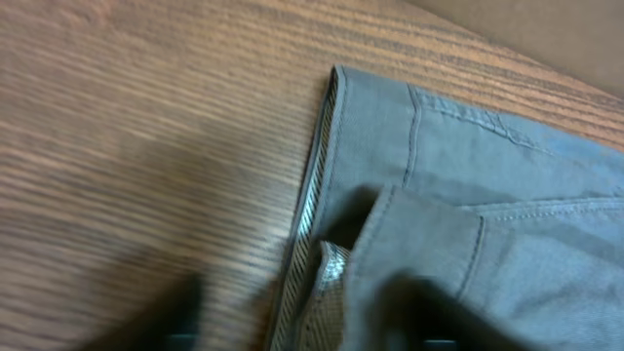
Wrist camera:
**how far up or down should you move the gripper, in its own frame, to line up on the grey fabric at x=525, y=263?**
down 2.7 centimeters

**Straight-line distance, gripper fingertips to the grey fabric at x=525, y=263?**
~11.0 centimeters

